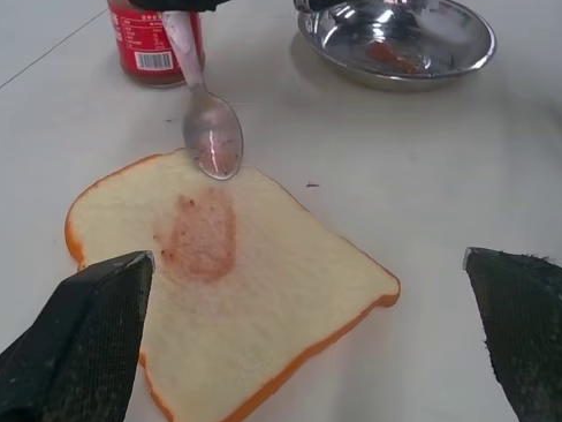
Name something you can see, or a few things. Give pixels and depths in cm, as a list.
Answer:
- jam jar (141,27): 28.6 cm
- round steel dish (397,36): 36.7 cm

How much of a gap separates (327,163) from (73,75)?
7.86 inches

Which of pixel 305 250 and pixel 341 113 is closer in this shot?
pixel 305 250

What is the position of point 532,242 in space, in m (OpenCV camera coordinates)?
(0.127, 0.016, 0.229)

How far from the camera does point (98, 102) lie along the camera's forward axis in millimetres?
303

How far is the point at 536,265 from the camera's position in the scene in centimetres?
7.9

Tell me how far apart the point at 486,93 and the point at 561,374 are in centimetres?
29.4

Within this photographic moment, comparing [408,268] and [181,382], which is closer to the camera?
[181,382]

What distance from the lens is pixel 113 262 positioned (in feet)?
0.29

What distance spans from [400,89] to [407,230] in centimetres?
12.7

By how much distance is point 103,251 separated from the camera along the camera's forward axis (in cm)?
20.8

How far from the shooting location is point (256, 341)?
0.591ft

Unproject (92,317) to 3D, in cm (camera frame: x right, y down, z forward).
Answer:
(-2.9, 1.7, 6.9)

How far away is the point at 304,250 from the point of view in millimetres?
209

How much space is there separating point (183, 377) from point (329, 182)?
13.2cm

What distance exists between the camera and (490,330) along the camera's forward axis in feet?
0.29

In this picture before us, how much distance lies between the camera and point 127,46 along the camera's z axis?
0.983 feet

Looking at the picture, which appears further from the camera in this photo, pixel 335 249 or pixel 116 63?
pixel 116 63
